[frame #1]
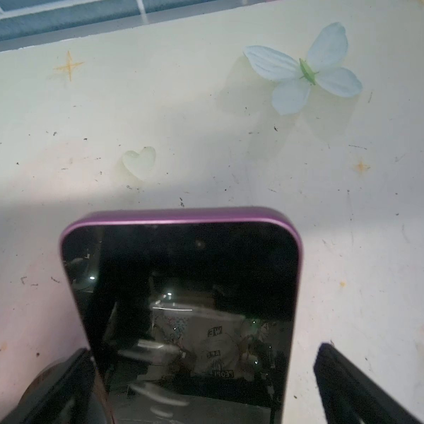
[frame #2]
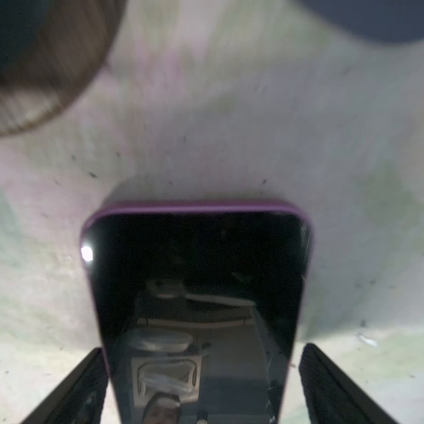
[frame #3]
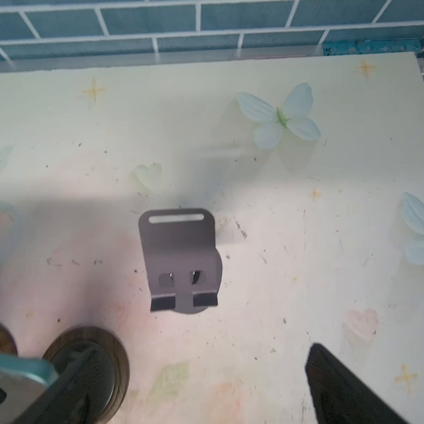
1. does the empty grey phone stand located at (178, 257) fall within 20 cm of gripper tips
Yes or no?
yes
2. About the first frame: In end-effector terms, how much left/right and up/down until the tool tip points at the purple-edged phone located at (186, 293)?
left 0.3 cm; up 3.6 cm
